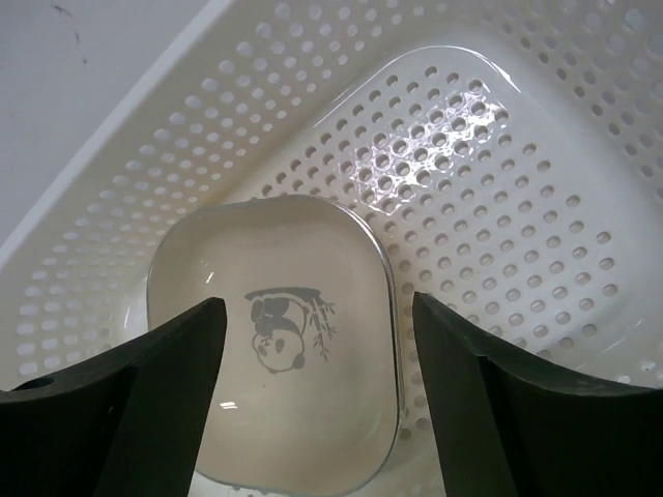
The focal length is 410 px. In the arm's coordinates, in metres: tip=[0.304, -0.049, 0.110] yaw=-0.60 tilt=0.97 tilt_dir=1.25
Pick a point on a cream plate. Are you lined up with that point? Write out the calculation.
Cream plate: pixel (280, 362)
Where the gripper would land, going straight down: (375, 293)
Gap right in the image ~ -0.058 m
Gap up in the image ~ -0.041 m
Image right, in the arm's axes = (cos(yaw), sin(yaw)) = (cos(-0.60), sin(-0.60)) = (0.825, -0.565)
Image up, in the arm's axes = (-sin(yaw), cos(yaw)) = (0.565, 0.825)
Move = gap right * image right + gap up * image up = -0.058 * (0.825, -0.565) + (-0.041) * (0.565, 0.825) = (-0.071, -0.001) m
Target = tip + move = (0.304, -0.049) + (-0.071, -0.001) = (0.233, -0.050) m
Length of the move = sqrt((-0.071)**2 + (-0.001)**2) = 0.071 m
Lined up (within 0.02 m)? 0.071 >= 0.02, so no
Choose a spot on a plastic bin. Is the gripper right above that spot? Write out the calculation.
Plastic bin: pixel (497, 207)
Where the gripper would land, going straight down: (375, 293)
Gap right in the image ~ 0.061 m
Gap up in the image ~ 0.043 m
Image right, in the arm's axes = (cos(yaw), sin(yaw)) = (cos(-0.60), sin(-0.60)) = (0.825, -0.565)
Image up, in the arm's axes = (-sin(yaw), cos(yaw)) = (0.565, 0.825)
Move = gap right * image right + gap up * image up = 0.061 * (0.825, -0.565) + 0.043 * (0.565, 0.825) = (0.075, 0.001) m
Target = tip + move = (0.304, -0.049) + (0.075, 0.001) = (0.379, -0.048) m
Length of the move = sqrt(0.075**2 + 0.001**2) = 0.075 m
Lined up (within 0.02 m)? 0.075 >= 0.02, so no
